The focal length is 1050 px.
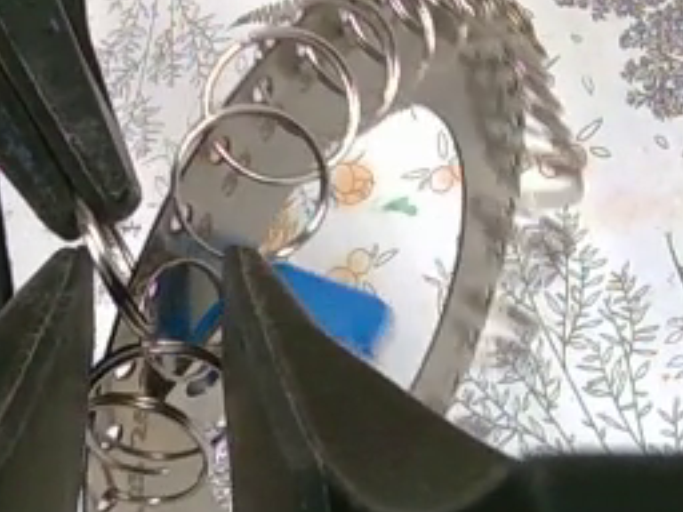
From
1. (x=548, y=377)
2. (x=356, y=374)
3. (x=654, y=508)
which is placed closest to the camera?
(x=654, y=508)

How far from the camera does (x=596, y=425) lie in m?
0.348

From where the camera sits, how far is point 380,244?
1.285ft

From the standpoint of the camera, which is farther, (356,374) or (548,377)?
(548,377)

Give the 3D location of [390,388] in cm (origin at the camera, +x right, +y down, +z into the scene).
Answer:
(0.4, 1.1, 9.7)

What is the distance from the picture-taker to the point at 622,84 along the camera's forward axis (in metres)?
0.378

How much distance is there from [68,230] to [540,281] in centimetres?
25.3

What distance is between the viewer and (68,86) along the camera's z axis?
4.86 inches

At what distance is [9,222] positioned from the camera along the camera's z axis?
0.458 meters

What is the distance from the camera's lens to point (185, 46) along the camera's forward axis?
0.453 m

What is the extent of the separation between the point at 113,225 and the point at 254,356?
44mm

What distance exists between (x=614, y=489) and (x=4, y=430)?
2.26 inches

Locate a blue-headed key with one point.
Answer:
(326, 302)

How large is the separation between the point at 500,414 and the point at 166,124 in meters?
0.184

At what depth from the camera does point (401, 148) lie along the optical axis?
401mm

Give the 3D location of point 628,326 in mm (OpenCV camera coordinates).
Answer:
(89, 21, 354)

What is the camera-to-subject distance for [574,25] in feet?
1.285

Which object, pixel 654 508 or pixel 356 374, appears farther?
pixel 356 374
